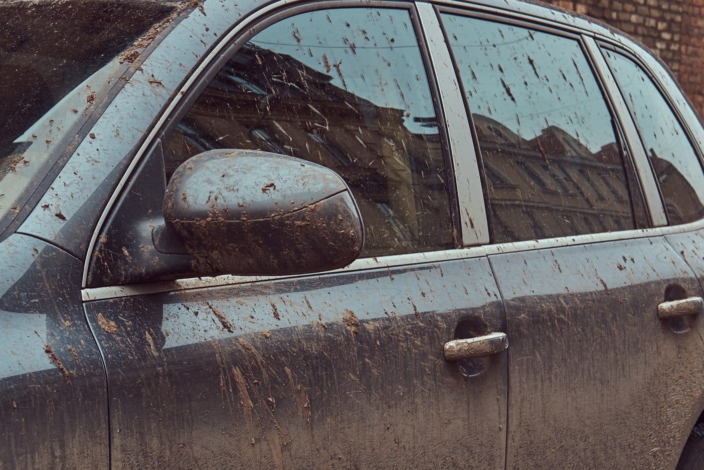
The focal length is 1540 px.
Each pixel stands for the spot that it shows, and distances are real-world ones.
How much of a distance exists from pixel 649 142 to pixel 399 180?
119cm

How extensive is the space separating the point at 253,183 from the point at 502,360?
0.91 m

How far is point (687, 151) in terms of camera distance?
416 centimetres

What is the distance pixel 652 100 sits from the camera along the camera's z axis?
409 centimetres

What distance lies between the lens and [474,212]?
314 centimetres

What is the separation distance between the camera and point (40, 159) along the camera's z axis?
91.7 inches

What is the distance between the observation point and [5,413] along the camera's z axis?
2037 mm

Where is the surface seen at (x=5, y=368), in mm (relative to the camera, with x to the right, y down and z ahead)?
(-470, 181, 2065)

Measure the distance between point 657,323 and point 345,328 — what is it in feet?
3.86

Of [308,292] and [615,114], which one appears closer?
[308,292]

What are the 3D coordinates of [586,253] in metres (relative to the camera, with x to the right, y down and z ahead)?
(0.52, 0.04, 3.45)

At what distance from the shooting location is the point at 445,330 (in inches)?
113

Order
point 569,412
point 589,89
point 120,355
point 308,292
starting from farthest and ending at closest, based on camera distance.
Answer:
point 589,89, point 569,412, point 308,292, point 120,355

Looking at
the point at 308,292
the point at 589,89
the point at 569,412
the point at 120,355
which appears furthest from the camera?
the point at 589,89

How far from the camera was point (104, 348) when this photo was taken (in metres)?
2.21

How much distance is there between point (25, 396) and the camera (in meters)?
2.07

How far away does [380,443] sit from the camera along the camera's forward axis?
2672 millimetres

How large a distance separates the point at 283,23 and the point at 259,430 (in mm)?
793

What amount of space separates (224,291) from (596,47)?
178cm

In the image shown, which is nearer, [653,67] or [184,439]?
[184,439]

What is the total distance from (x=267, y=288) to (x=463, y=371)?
1.72 ft

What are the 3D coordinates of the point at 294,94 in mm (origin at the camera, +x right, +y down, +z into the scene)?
(-105, -255, 2810)

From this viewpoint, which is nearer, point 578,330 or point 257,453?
point 257,453
